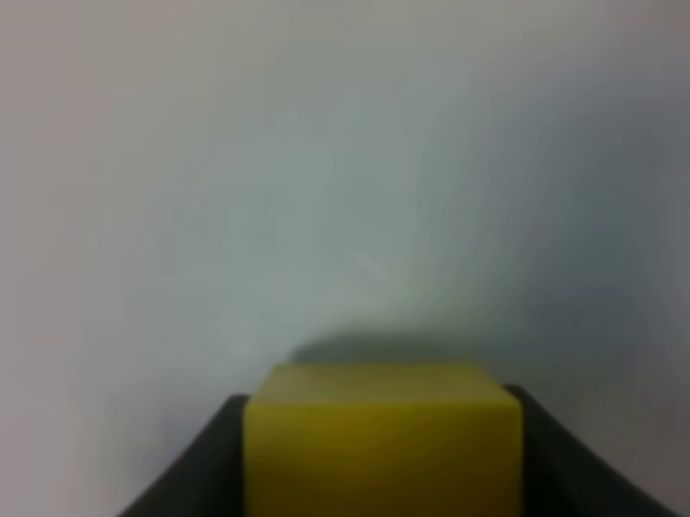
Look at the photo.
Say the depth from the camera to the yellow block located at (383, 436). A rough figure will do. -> The yellow block located at (383, 436) sits about 9 cm away.
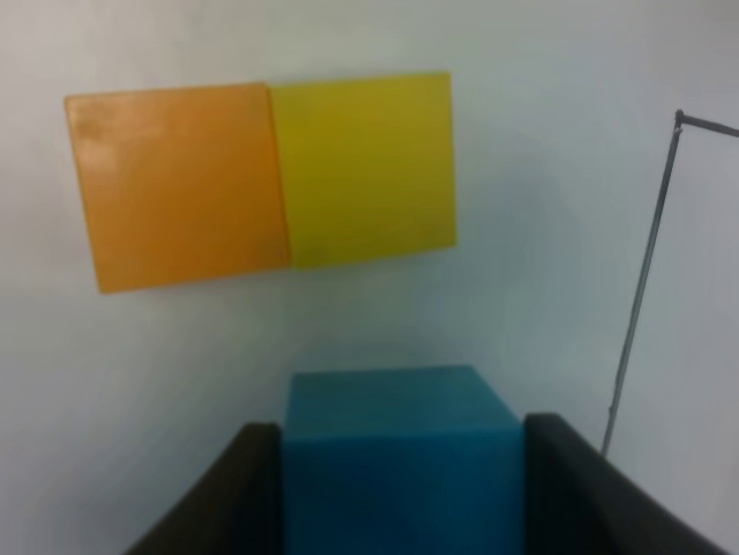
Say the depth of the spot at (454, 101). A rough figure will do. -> The spot at (454, 101) sits about 20 cm away.
